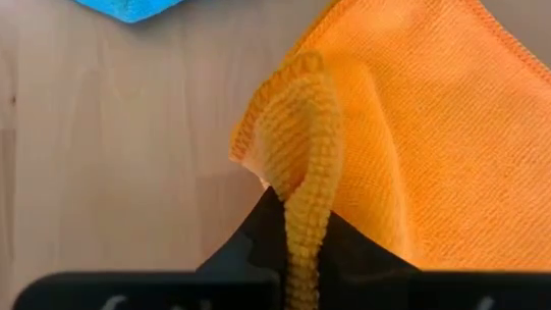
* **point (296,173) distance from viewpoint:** 9.5 centimeters.
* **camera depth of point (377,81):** 16.0 centimeters.
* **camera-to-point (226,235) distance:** 15.7 centimeters.
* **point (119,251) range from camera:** 15.7 centimeters.
